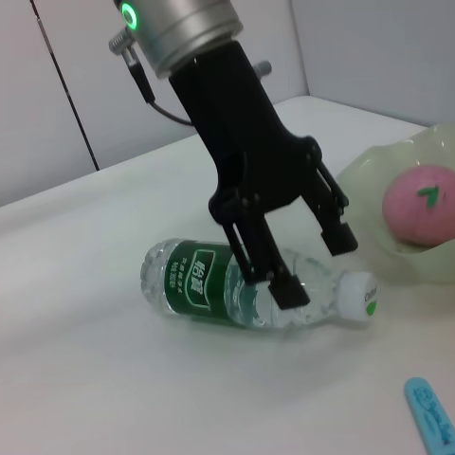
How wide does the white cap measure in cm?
2.5
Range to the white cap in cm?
36.8
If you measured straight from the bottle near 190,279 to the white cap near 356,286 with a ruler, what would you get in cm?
11.9
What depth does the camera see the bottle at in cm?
41.4
